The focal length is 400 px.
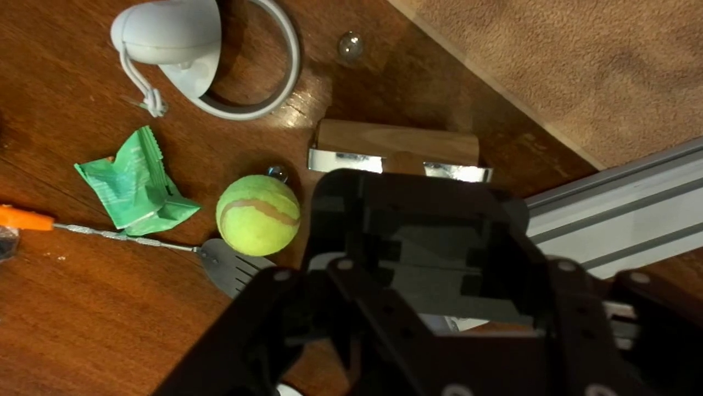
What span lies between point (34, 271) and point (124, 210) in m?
0.14

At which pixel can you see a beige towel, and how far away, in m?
(577, 72), 0.324 m

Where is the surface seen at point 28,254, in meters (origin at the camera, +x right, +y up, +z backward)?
(-0.282, -0.048, -0.349)

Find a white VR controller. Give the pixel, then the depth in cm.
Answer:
(171, 32), 20.2 cm

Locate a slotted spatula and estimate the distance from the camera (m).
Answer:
(222, 264), 0.351 m

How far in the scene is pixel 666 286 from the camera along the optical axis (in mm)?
113

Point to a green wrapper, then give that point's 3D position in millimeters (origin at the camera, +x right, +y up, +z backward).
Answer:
[135, 187], at (-159, 8, -292)

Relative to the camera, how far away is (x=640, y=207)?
327mm

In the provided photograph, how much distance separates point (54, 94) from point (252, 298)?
306mm

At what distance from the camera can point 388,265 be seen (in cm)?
14.6

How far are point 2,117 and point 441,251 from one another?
13.99 inches

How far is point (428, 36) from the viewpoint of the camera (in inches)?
12.24

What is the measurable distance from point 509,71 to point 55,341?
47.0 cm

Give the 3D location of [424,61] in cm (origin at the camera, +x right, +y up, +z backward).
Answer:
(5.5, 10.9, -31.7)

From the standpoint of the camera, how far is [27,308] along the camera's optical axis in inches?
14.39

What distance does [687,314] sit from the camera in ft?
0.33

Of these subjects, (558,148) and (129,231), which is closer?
(129,231)

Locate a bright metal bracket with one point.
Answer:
[345, 161]

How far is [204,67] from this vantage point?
256mm

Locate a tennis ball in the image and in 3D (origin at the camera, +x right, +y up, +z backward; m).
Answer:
(257, 217), at (-0.069, -0.013, -0.289)

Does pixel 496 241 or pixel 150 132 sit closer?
pixel 496 241

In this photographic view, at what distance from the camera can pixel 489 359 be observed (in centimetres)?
8.8

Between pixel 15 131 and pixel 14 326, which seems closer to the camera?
pixel 15 131
